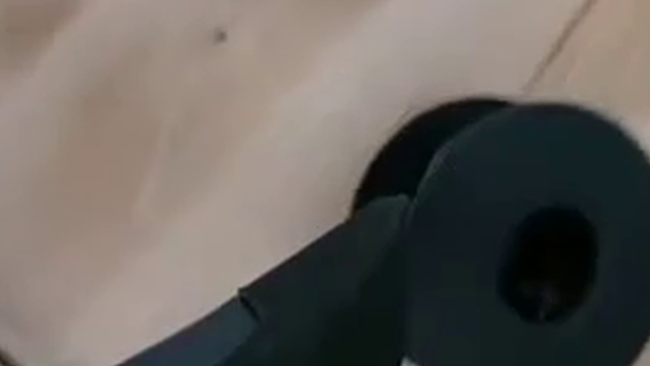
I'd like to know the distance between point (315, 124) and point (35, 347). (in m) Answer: 0.069
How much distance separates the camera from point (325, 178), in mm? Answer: 180
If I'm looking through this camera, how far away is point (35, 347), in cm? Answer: 17.1
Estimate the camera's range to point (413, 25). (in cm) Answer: 17.9
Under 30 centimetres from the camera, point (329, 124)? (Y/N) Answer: Y.
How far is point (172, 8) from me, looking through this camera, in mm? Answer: 165
